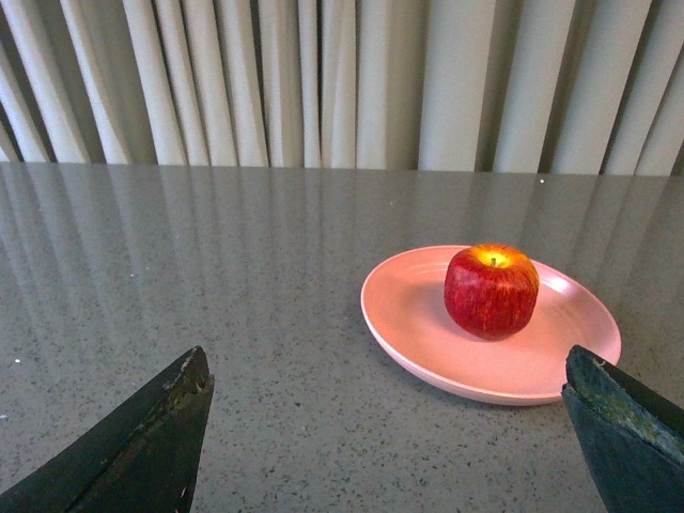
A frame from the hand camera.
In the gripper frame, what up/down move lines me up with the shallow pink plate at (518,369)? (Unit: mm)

down: 156 millimetres

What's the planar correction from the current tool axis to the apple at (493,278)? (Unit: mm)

right: 100 millimetres / down: 93 millimetres

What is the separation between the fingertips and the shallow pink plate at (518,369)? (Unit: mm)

251 millimetres

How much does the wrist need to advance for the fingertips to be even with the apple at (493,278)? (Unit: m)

0.180 metres

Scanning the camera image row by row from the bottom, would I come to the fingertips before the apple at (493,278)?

yes

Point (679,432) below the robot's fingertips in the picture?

yes

